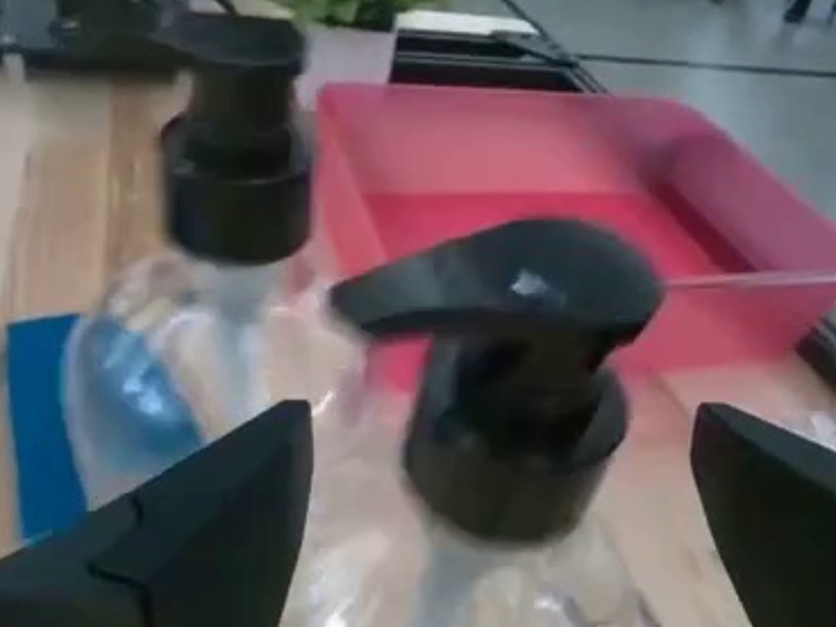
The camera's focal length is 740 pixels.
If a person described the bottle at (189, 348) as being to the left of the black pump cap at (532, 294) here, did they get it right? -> yes
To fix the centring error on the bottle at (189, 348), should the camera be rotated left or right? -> left
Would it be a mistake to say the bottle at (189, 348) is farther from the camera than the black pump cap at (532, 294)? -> no
